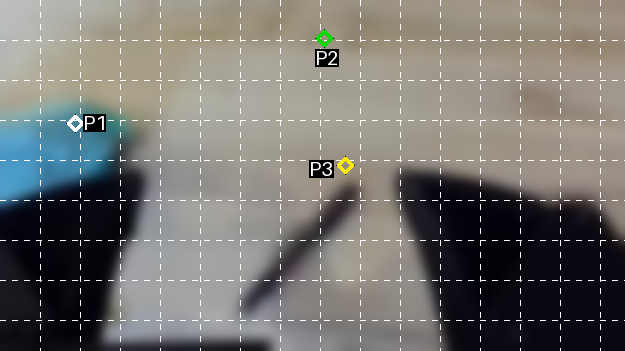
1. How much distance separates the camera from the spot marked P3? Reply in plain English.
Somewhere near 46.6 cm.
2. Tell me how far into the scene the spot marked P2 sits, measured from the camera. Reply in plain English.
The depth is 48.6 cm.
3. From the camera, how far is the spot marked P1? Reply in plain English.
It's about 41.9 cm away.
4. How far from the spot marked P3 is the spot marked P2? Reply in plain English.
My estimate is 11.3 cm.
